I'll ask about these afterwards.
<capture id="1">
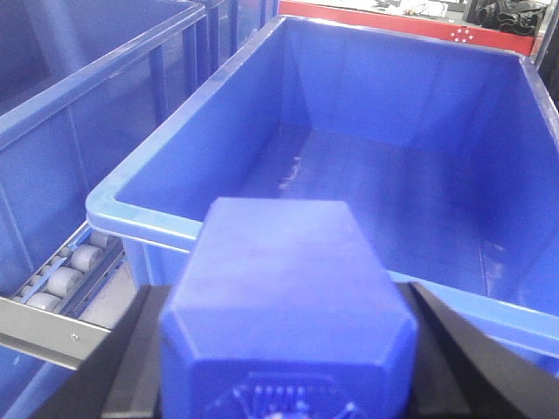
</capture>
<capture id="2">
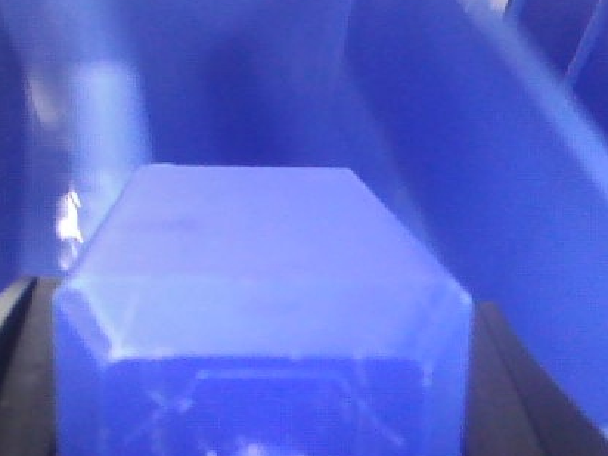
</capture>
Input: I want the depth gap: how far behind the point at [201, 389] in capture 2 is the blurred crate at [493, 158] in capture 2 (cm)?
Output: The blurred crate at [493, 158] in capture 2 sits 37.5 cm further back.
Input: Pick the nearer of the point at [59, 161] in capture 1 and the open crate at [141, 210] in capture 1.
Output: Going with the open crate at [141, 210] in capture 1.
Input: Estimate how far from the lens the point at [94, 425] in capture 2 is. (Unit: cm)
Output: Maybe 7.0 cm.
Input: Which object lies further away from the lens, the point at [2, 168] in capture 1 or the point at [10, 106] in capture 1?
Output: The point at [10, 106] in capture 1 is the farther one.
